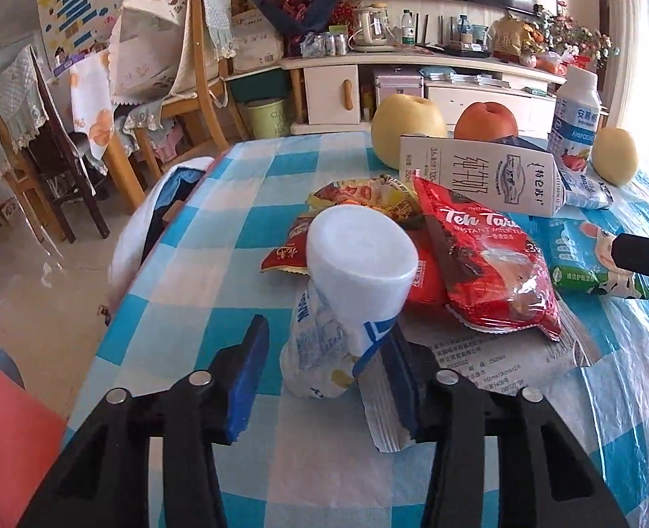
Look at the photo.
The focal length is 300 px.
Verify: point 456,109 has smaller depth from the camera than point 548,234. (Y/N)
N
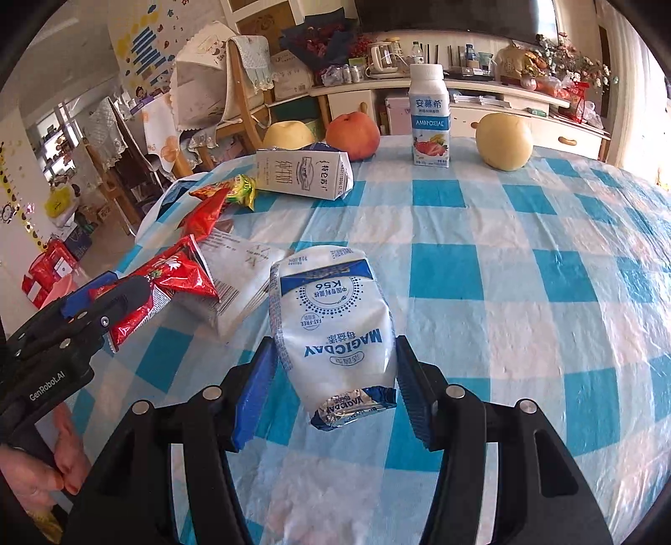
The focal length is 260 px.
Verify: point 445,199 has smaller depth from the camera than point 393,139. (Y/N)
Y
